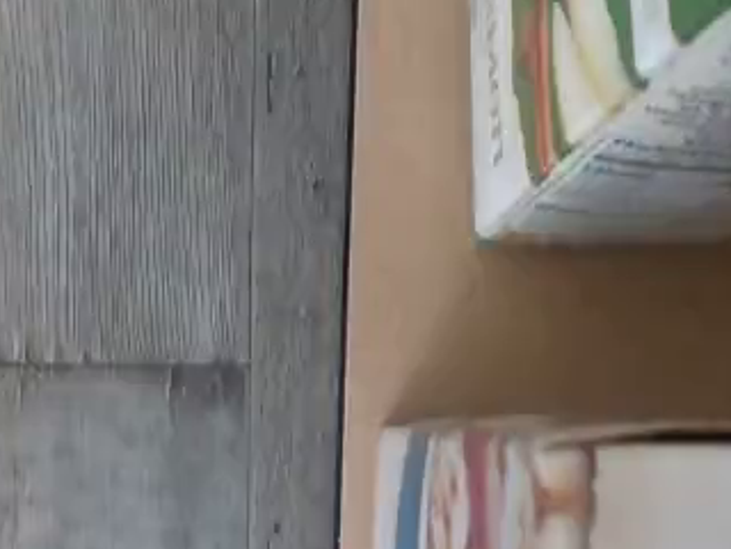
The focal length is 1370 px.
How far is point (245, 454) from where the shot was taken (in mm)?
396

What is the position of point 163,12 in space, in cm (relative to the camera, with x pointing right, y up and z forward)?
(-5.9, 7.7, 41.3)

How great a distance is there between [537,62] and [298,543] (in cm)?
20.1

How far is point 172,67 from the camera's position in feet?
1.35

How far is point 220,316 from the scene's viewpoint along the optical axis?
1.317 ft

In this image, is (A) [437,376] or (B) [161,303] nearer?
(A) [437,376]

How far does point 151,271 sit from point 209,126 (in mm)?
46

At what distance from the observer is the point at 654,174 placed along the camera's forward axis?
0.749 feet

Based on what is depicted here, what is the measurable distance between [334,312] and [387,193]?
8.2 cm

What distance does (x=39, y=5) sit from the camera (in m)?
0.41

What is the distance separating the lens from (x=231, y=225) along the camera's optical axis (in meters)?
0.41

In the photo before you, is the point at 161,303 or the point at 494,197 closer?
the point at 494,197

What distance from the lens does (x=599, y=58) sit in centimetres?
19.1

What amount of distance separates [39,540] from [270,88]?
0.481ft

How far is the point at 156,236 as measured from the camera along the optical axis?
0.40 m

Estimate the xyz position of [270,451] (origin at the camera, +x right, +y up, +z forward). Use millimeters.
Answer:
(-27, -51, 397)

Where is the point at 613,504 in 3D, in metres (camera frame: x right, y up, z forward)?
(0.021, -0.020, 0.116)

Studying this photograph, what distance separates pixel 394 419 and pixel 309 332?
8.6 centimetres

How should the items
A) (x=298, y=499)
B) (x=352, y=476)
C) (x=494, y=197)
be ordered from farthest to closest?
1. (x=298, y=499)
2. (x=352, y=476)
3. (x=494, y=197)

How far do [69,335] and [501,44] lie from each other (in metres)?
0.18

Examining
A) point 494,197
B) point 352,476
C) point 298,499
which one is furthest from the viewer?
point 298,499

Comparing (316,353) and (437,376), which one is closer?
(437,376)

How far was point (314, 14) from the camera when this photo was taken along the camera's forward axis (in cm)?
41.3
